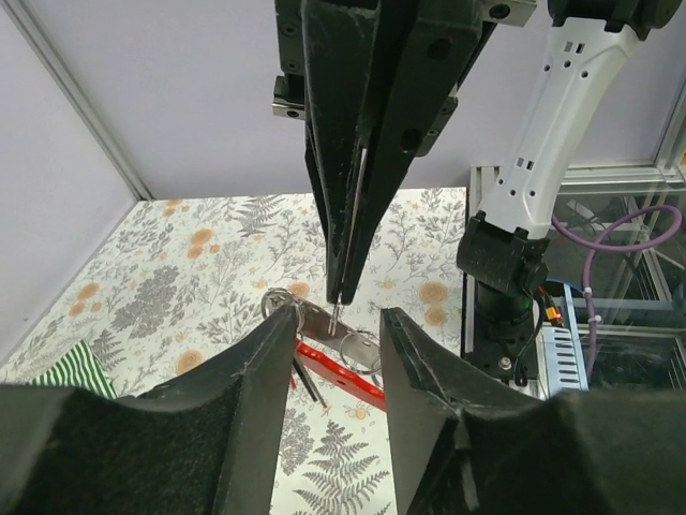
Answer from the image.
### If I'm looking through this camera, how far away is pixel 341,176, in millimetres?
155

### Pixel 332,55 is how far from the camera, in millimetres?
123

### Is pixel 440,176 or is pixel 342,21 the farther one from the camera?
pixel 440,176

### What's the camera's distance to pixel 163,149, in millimetres?
876

